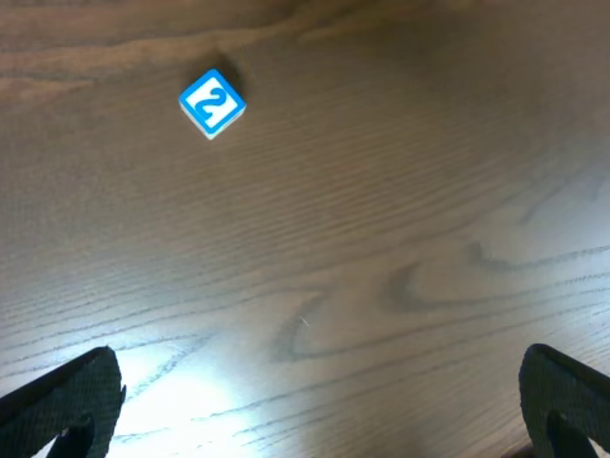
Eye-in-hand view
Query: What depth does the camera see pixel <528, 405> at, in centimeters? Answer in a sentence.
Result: In this image, the depth of pixel <528, 405> is roughly 8.9 cm.
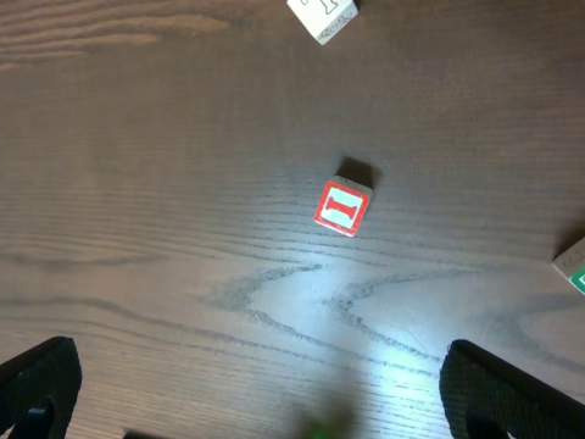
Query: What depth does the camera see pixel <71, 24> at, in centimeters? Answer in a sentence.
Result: In this image, the depth of pixel <71, 24> is roughly 31.9 cm.
